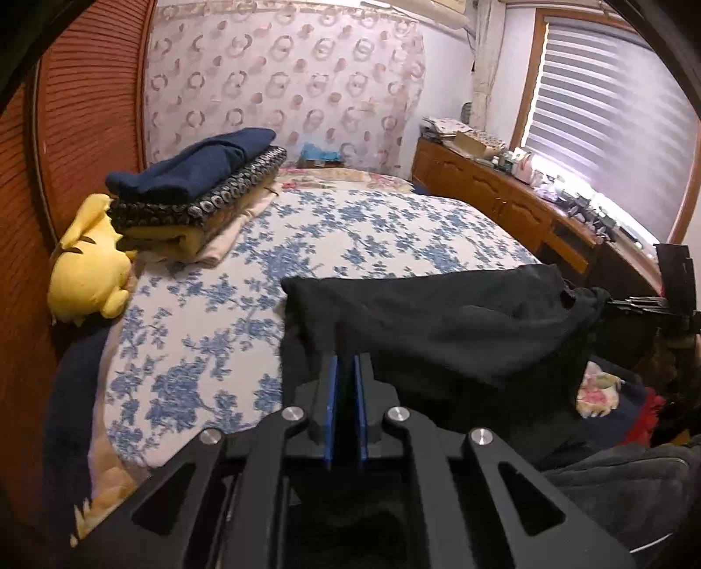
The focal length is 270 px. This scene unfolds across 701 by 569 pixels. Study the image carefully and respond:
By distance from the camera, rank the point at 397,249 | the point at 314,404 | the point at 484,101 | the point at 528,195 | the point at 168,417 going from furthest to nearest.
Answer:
the point at 484,101 → the point at 528,195 → the point at 397,249 → the point at 168,417 → the point at 314,404

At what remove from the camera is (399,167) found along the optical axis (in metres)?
2.299

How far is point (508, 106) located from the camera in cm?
154.2

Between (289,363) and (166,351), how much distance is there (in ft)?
0.380

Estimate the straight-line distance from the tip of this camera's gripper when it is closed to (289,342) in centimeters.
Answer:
10.9

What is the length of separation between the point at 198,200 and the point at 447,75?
265.2 centimetres

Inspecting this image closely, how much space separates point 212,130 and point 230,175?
1.908 metres

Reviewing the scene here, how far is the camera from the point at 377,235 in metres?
0.411

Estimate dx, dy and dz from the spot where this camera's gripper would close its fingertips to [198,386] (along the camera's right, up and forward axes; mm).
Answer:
(-119, -42, 51)

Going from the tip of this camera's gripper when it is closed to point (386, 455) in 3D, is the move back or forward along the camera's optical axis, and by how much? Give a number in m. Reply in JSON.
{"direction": "back", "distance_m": 0.067}

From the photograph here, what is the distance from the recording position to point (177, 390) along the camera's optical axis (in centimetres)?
17.3

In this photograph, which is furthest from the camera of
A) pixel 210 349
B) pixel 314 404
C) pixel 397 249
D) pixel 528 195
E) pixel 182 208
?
pixel 528 195

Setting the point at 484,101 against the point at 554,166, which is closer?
the point at 554,166

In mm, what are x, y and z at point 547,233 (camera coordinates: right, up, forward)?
(1105, 318, 1164)

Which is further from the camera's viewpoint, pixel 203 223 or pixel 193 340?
pixel 203 223

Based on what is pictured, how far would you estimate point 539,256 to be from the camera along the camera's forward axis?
128.1cm

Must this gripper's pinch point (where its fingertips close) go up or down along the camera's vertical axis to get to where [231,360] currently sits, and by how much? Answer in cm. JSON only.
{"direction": "down", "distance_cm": 2.5}

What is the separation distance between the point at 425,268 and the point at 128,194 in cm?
41.3

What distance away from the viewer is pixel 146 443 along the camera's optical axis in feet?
0.430

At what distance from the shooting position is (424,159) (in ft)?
7.190

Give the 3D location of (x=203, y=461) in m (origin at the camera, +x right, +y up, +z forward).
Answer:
(-0.038, -0.045, 0.053)

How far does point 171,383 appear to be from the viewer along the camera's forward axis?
0.578 ft

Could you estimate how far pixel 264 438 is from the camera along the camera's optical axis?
0.065 m

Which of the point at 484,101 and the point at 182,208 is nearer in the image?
the point at 182,208

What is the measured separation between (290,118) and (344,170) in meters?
0.806

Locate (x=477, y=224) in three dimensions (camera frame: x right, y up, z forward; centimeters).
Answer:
(28.5, 14.5, 53.3)

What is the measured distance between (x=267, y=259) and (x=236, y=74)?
2053mm
